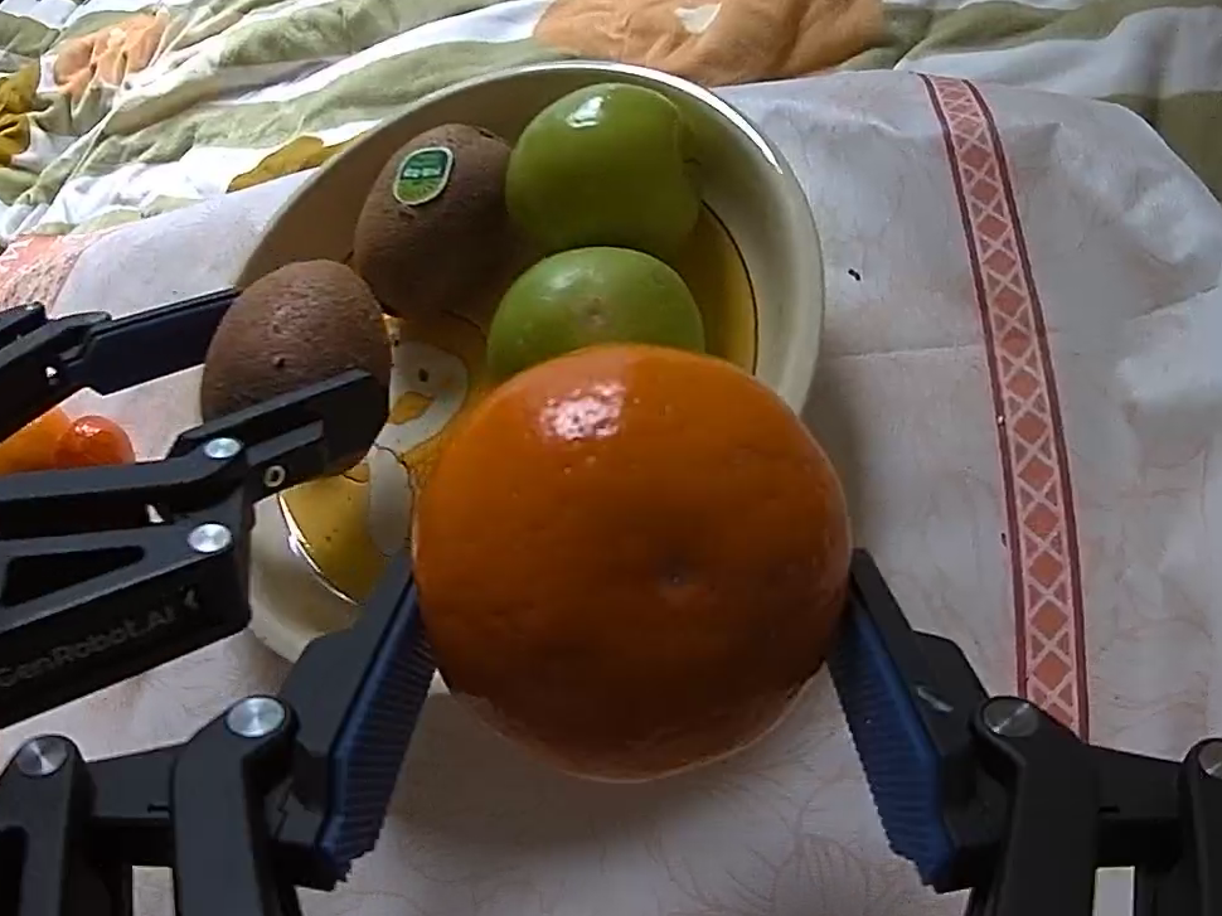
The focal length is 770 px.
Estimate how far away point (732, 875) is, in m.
0.148
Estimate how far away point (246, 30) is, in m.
0.743
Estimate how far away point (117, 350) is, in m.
0.168
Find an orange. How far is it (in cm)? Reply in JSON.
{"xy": [629, 523], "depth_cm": 8.1}
